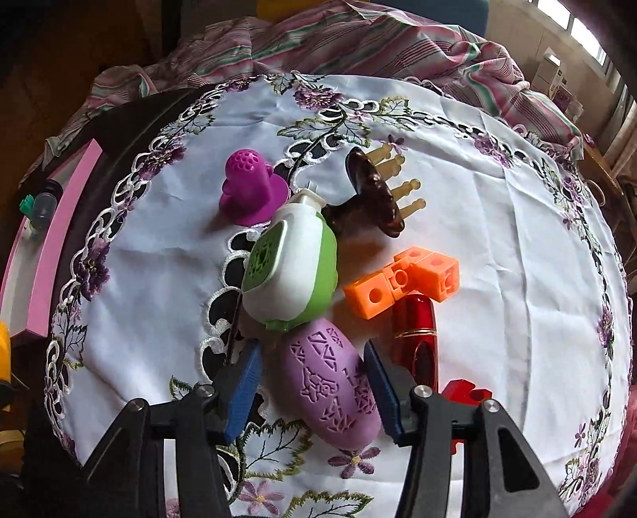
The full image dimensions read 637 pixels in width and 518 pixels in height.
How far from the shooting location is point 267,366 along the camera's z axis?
0.136 m

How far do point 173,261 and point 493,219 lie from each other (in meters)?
0.278

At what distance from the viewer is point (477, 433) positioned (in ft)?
0.187

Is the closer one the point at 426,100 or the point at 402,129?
the point at 402,129

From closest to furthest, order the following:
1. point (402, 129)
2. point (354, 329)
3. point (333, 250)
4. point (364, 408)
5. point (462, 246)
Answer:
point (364, 408) → point (333, 250) → point (354, 329) → point (462, 246) → point (402, 129)

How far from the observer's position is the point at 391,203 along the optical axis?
12.8 centimetres

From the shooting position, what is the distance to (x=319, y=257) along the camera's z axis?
114 mm

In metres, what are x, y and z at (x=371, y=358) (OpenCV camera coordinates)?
(0.027, 0.036, 0.105)

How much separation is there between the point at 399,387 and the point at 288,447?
0.262 feet

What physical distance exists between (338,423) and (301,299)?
6.2 cm

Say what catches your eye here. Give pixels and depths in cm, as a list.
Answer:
- white-green box (293, 271): 10.7 cm
- brown brush (374, 199): 13.2 cm
- red block (464, 393): 11.4 cm
- round table (518, 239): 17.1 cm
- red tube (414, 331): 12.3 cm

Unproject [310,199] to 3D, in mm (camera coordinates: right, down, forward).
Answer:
(-1, -47, 142)

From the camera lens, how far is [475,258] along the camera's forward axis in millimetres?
165

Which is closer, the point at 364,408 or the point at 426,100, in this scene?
the point at 364,408

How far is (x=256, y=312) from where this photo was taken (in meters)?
0.121

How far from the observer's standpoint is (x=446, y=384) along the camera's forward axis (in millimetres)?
129

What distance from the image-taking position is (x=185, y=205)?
0.183 m

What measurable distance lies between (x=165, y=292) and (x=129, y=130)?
1.139ft
